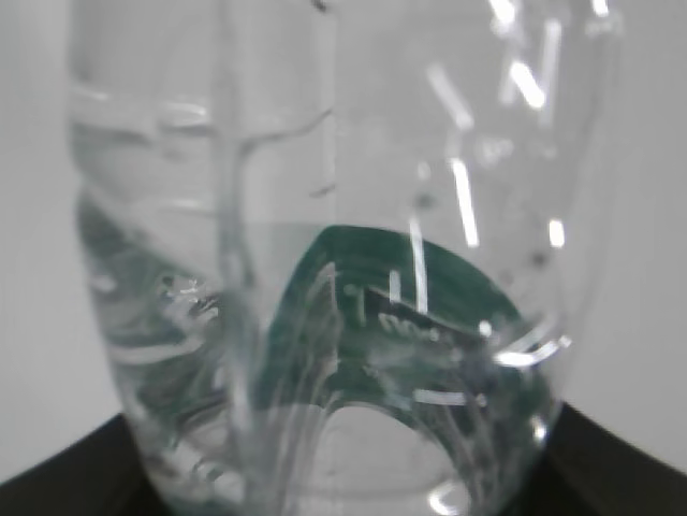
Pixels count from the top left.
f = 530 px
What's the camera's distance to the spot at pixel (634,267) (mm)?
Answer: 217 mm
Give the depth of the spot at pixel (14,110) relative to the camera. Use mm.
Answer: 229 mm
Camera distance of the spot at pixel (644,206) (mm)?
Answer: 216 mm
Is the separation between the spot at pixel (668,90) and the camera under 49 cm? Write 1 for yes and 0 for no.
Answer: 1
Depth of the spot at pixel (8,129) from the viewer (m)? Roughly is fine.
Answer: 0.23 m
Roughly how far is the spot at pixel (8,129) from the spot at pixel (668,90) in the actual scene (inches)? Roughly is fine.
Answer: 11 in
